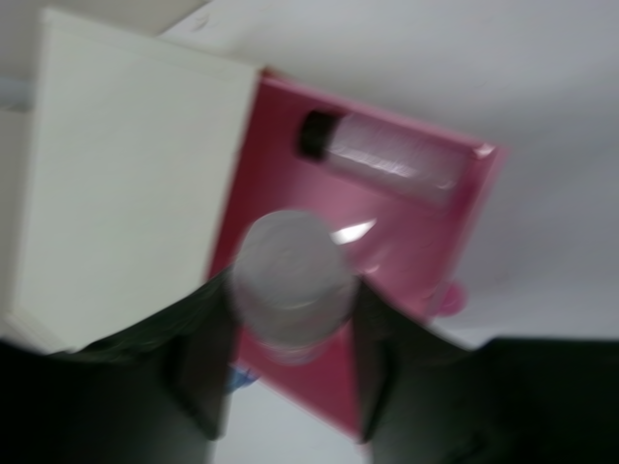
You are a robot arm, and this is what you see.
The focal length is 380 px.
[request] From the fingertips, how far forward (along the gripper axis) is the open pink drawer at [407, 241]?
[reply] The forward distance from the fingertips along the gripper's pointing direction to the open pink drawer at [407, 241] is 4.3 inches.
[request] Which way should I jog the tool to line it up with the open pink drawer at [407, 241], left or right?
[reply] The open pink drawer at [407, 241] lies to the gripper's right.
